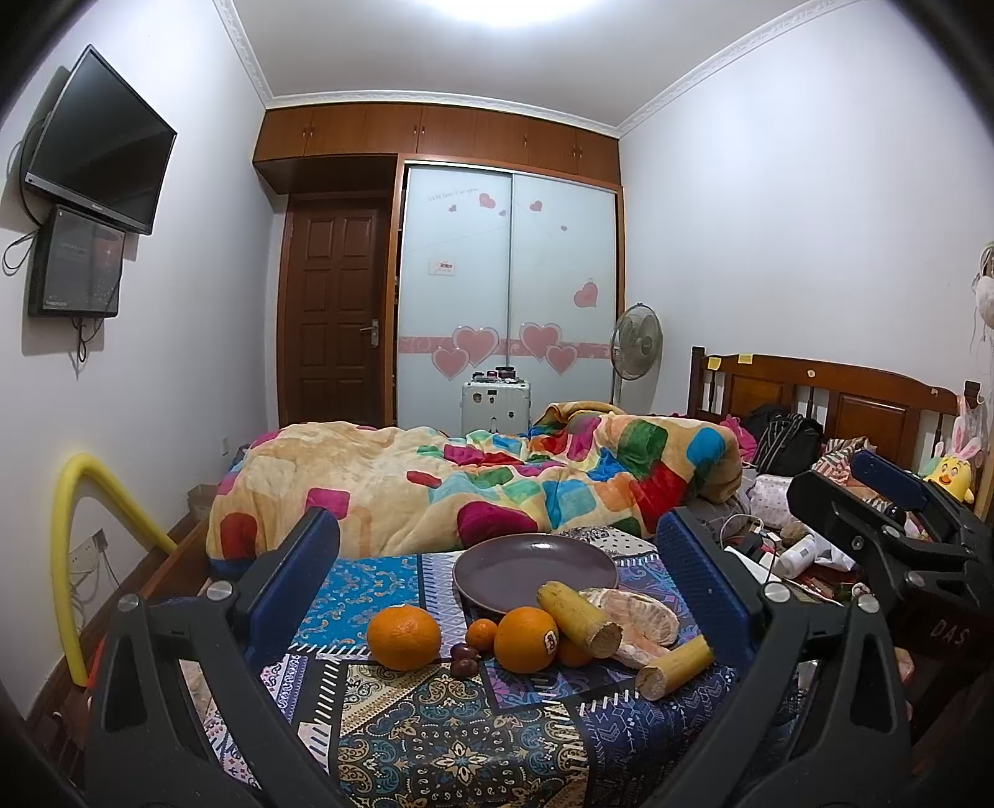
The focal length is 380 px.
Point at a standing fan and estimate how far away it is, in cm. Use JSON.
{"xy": [635, 342], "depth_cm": 197.0}
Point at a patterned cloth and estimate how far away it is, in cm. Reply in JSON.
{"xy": [435, 715], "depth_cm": 21.7}
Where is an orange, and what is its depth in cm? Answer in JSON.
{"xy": [404, 638], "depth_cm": 26.3}
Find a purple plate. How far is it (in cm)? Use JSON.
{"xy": [535, 569], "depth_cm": 44.9}
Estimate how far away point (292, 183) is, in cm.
219.7
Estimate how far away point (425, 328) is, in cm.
224.5
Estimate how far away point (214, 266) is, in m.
1.557
